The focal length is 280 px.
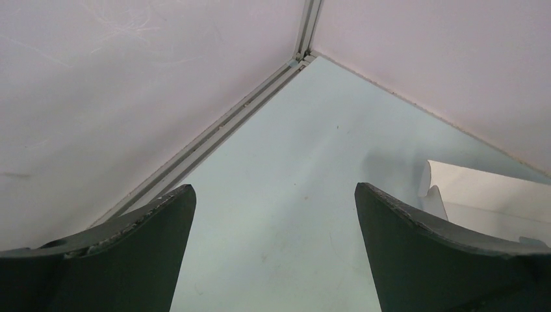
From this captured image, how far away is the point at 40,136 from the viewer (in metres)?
0.284

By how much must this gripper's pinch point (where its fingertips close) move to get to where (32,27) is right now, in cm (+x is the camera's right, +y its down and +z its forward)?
(-20.2, -12.6, 8.1)

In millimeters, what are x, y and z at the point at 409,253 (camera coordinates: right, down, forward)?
(42, 31, 89)

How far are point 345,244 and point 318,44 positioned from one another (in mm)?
489

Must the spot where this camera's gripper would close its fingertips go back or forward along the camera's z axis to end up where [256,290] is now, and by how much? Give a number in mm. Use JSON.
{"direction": "forward", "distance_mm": 209}

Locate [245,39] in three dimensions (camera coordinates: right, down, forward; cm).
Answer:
(-5.7, -20.9, 49.9)

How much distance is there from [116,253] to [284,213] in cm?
35.6

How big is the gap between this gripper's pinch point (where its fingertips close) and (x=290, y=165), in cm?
32.8

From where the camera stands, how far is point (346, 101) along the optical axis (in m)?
0.592

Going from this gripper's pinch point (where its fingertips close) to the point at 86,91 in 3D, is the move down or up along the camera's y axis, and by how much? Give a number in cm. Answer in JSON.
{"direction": "up", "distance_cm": 8.9}

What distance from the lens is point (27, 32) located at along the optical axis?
229 mm

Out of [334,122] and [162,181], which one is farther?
[334,122]

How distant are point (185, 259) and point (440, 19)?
0.590 meters

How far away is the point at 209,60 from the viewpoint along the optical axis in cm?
44.5

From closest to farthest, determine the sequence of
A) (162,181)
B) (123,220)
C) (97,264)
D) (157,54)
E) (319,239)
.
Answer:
(97,264) < (123,220) < (157,54) < (319,239) < (162,181)

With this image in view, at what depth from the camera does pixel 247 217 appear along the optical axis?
412 mm

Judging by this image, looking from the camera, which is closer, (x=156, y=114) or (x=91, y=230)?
(x=91, y=230)

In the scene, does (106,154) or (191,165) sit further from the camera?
(191,165)

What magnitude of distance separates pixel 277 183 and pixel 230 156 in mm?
90

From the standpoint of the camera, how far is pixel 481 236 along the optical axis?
80mm

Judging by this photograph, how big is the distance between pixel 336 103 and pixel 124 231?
1.781ft

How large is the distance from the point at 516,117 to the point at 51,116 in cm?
74.3

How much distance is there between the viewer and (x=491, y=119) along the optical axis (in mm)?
565

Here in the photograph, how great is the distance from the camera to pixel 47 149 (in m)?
0.298

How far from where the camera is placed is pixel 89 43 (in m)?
0.275

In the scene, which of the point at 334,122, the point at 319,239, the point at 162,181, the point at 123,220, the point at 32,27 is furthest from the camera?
the point at 334,122

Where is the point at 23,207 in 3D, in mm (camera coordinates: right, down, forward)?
(-287, 57, 312)
